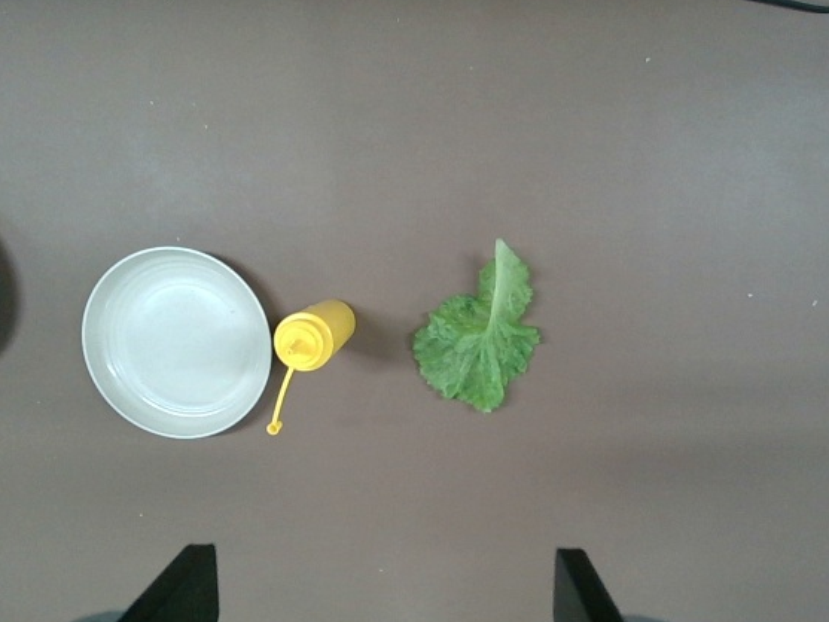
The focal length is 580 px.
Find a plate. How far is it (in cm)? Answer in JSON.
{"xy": [176, 331], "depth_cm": 60.0}
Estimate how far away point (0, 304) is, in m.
0.610
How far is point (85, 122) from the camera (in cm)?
57.2
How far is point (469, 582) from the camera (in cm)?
64.3
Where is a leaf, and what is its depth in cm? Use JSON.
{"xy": [474, 348], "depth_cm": 57.7}
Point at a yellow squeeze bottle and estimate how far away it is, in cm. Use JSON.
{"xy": [311, 335], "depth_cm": 44.6}
